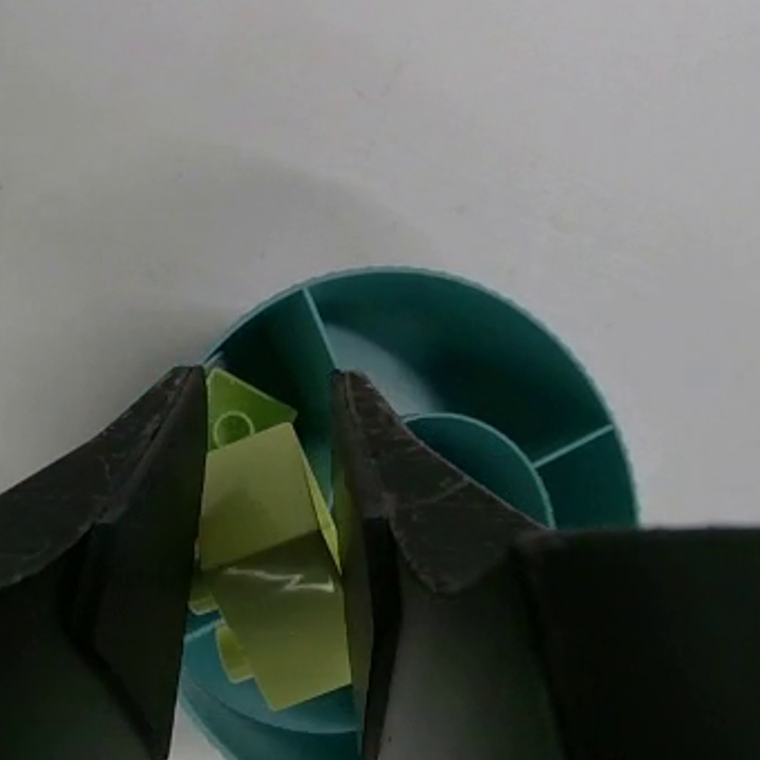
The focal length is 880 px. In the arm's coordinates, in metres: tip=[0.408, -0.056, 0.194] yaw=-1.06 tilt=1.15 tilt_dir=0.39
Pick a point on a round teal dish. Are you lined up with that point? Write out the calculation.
Round teal dish: at (472, 369)
Where the gripper would land if it went straight down: (153, 453)
Offset right in the picture ≈ 0.097 m
Offset up in the picture ≈ 0.025 m
Picture right, in the arm's axes = (cos(yaw), sin(yaw)) = (cos(-1.06), sin(-1.06)) = (0.489, -0.872)
Picture up, in the arm's axes = (-sin(yaw), cos(yaw)) = (0.872, 0.489)
Move = offset right × picture right + offset up × picture up = 0.097 × (0.489, -0.872) + 0.025 × (0.872, 0.489) = (0.069, -0.072) m
Target = tip + move = (0.408, -0.056) + (0.069, -0.072) = (0.477, -0.128) m
Length of the move = √(0.069² + (-0.072)²) = 0.100 m
Lined up (within 0.02 m)? 0.100 ≥ 0.02, so no
